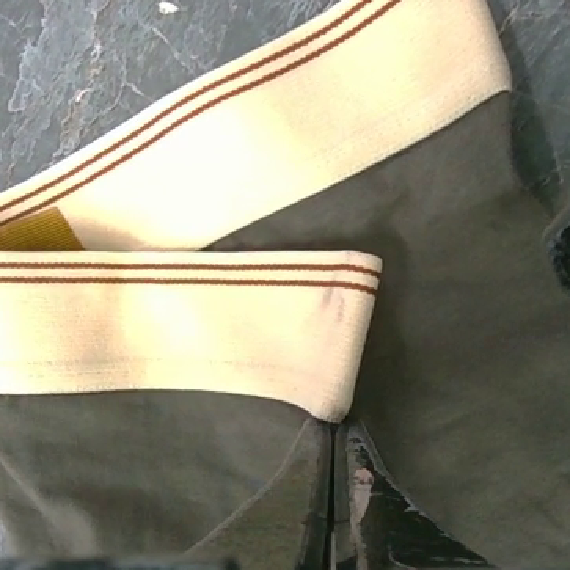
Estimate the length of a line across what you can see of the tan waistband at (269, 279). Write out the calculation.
Physical size ≈ 8.2 cm
Opposite edges: (166, 98), (345, 410)
Size in pixels = √((345 - 166)² + (410 - 98)²) = 360 px
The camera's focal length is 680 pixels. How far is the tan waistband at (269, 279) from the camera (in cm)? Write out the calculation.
Depth = focal length × physical size / size in pixels = 680 × 8.2 / 360 = 15.5 cm
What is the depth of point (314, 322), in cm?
15.1
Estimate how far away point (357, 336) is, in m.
0.149
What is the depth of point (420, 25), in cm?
13.6
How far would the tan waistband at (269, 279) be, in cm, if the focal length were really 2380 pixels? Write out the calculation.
Depth = focal length × physical size / size in pixels = 2380 × 8.2 / 360 = 54.2 cm
